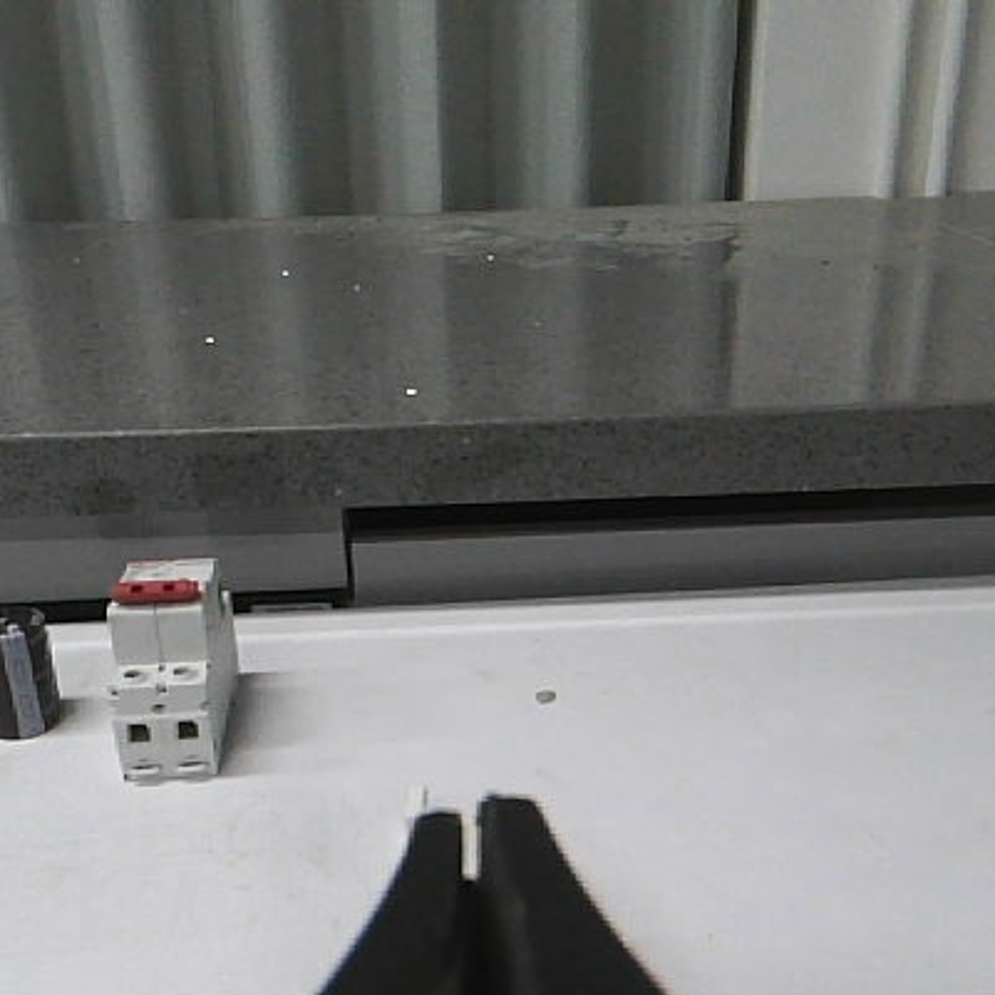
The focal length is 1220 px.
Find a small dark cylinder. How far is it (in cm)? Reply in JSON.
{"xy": [11, 656], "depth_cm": 47.5}
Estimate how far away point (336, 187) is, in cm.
113.8
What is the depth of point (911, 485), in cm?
56.9
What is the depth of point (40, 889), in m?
0.41
